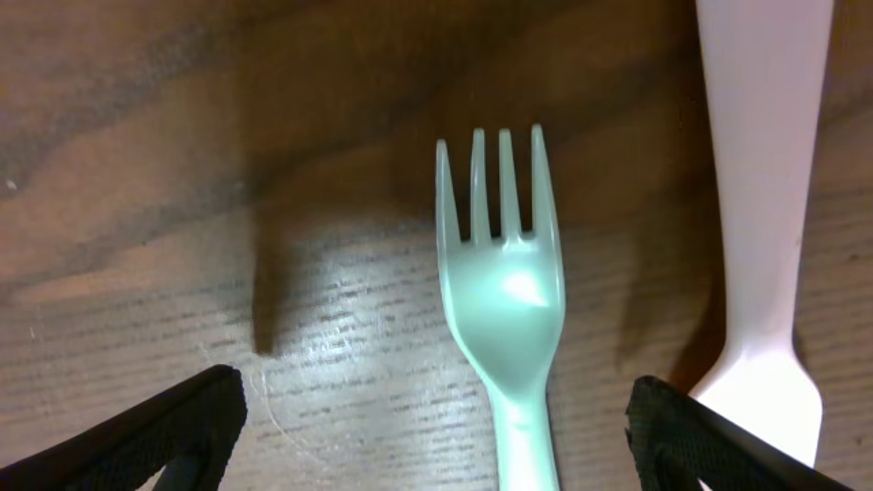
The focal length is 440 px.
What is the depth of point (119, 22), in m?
0.08
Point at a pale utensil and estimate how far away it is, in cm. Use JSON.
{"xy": [761, 34], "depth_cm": 7.7}
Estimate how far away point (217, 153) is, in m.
0.09
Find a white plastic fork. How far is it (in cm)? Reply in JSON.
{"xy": [501, 273], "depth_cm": 9.4}
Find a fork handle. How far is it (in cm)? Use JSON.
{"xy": [525, 456], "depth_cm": 11.1}
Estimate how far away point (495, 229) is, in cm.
9.2
